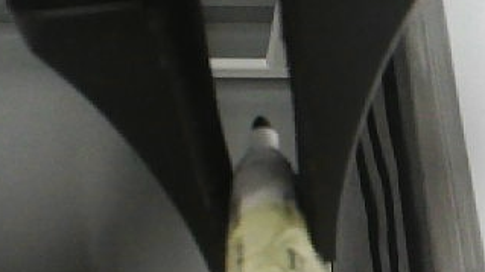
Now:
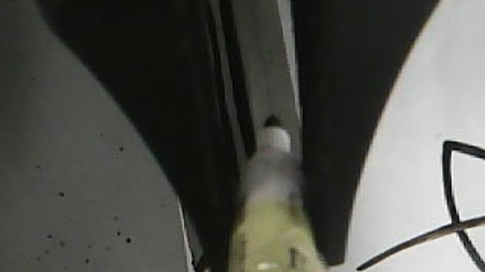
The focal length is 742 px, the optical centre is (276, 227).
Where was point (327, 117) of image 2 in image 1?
moved
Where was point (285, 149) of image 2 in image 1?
moved
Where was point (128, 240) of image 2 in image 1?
out of view
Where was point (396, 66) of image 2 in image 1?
moved
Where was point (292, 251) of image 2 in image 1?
moved
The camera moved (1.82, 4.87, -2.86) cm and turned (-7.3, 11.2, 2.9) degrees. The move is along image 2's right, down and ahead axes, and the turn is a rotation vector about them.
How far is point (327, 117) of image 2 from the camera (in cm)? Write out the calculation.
Match in image 1: it moved, so can't triangulate
Estimated depth: about 12.6 cm
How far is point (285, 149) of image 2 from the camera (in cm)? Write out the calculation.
Match in image 1: it moved, so can't triangulate
Estimated depth: about 15.7 cm
